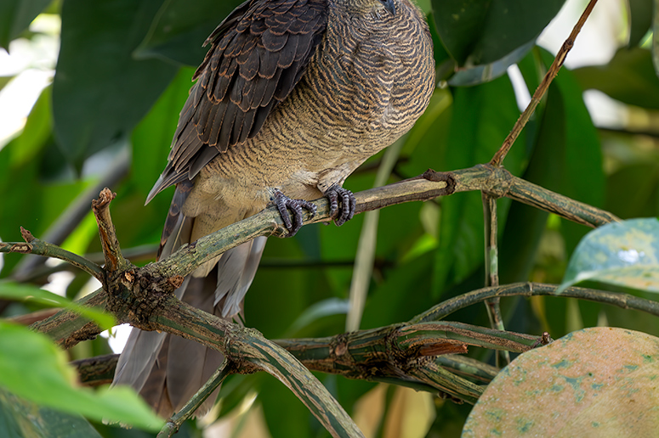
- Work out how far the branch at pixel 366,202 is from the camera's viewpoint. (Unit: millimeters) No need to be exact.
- approx. 582 millimeters
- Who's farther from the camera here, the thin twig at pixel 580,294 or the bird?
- the bird
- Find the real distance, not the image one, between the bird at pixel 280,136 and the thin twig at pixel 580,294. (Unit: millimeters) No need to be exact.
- approx. 250 millimeters
